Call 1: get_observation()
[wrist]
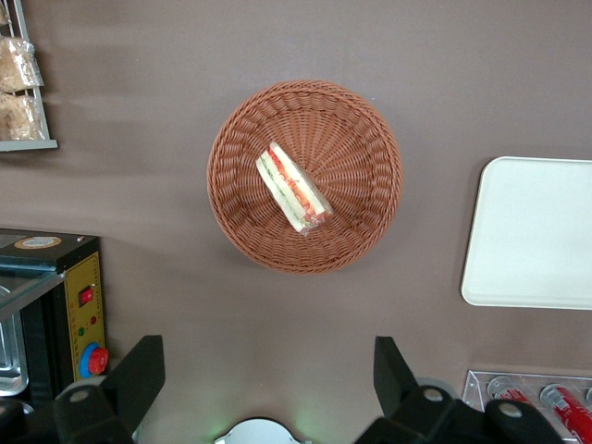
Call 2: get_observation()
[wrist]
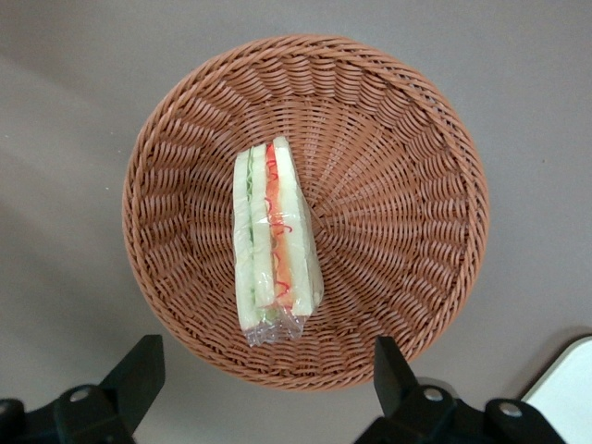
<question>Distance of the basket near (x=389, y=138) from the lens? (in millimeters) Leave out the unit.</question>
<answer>307</answer>
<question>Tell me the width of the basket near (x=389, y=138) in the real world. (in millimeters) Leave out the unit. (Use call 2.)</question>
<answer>287</answer>
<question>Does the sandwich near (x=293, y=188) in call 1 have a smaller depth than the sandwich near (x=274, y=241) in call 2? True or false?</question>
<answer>false</answer>
